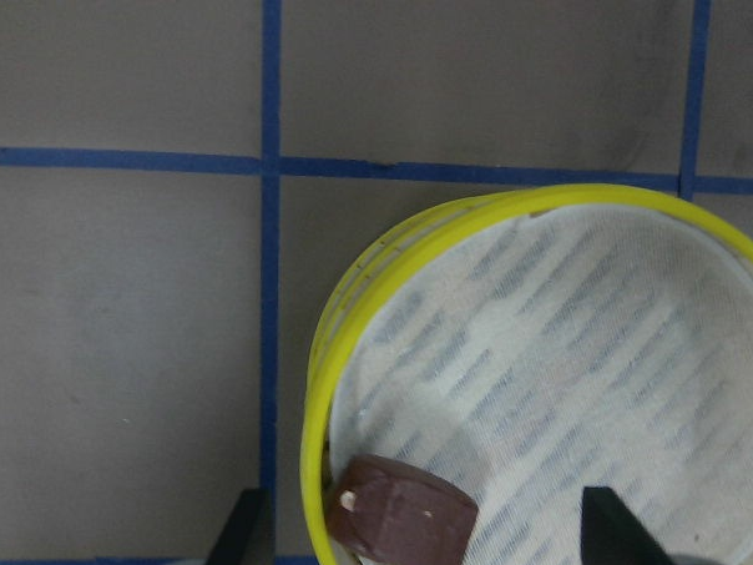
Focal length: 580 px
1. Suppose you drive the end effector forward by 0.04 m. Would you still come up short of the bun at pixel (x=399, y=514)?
yep
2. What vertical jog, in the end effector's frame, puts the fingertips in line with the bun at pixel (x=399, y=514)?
0.031 m down
